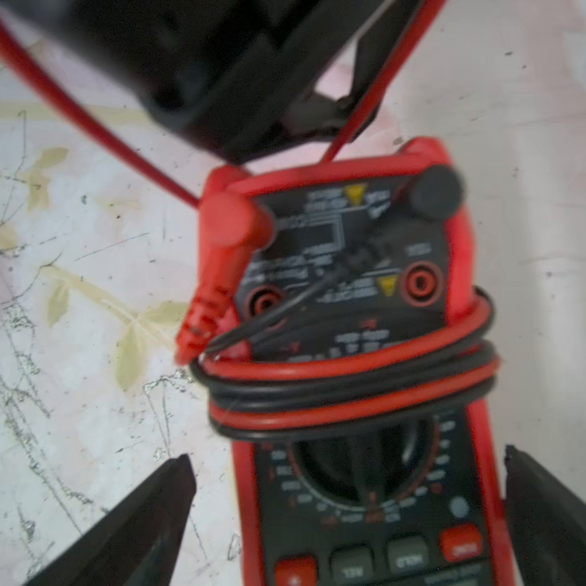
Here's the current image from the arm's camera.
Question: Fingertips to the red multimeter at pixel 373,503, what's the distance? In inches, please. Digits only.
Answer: 0.4

